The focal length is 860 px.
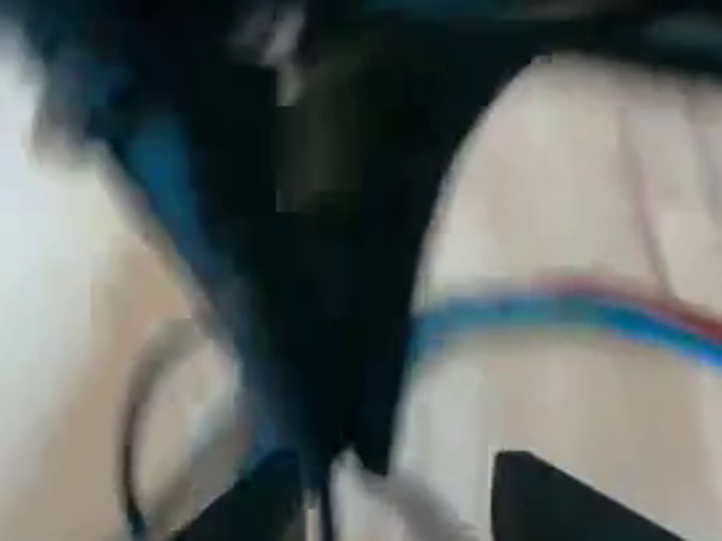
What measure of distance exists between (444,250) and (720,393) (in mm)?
103

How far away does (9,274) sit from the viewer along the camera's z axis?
10.92 inches

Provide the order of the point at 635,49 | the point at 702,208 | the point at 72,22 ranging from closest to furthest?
the point at 72,22
the point at 702,208
the point at 635,49

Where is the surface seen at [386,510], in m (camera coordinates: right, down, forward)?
(0.007, 0.065, 0.227)

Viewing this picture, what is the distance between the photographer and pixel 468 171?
1.153ft

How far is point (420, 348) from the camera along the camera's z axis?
275 millimetres

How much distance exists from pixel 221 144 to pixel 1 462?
13.5cm

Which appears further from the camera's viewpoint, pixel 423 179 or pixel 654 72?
pixel 654 72

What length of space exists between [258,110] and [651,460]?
17.2 centimetres

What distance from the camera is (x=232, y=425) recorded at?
0.242 m

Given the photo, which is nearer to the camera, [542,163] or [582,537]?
[582,537]

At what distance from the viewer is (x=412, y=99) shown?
135 millimetres

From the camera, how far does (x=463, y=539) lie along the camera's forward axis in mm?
223

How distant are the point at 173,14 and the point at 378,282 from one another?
0.053 metres

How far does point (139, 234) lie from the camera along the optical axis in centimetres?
30.0

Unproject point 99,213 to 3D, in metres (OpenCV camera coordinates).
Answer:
(-0.093, -0.020, 0.305)

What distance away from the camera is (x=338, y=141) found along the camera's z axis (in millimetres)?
138

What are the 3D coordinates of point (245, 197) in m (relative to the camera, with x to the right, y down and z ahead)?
(-0.019, -0.011, 0.139)

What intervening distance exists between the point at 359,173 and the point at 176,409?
0.130 meters

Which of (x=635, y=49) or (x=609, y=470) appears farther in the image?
(x=635, y=49)

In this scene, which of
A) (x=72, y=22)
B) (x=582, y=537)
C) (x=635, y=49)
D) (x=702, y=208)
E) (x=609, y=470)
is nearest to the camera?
(x=582, y=537)

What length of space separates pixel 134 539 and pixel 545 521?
6.08 inches

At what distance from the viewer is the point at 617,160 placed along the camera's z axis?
37.1 cm
